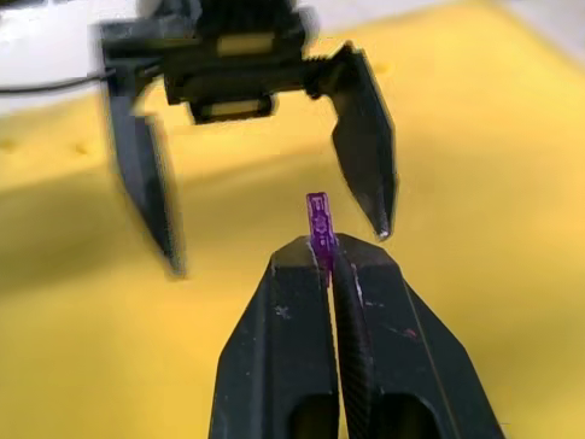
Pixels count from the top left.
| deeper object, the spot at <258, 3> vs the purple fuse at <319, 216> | spot at <258, 3> |
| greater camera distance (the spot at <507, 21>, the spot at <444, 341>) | spot at <507, 21> |
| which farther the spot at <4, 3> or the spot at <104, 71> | spot at <4, 3> |
